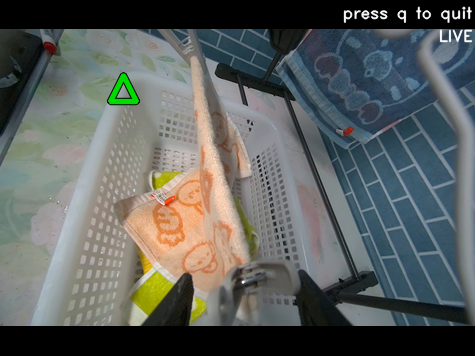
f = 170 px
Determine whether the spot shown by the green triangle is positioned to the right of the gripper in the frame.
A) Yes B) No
B

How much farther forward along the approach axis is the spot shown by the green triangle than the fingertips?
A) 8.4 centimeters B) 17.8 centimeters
B

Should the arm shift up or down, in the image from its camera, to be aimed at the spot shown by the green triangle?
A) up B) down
A

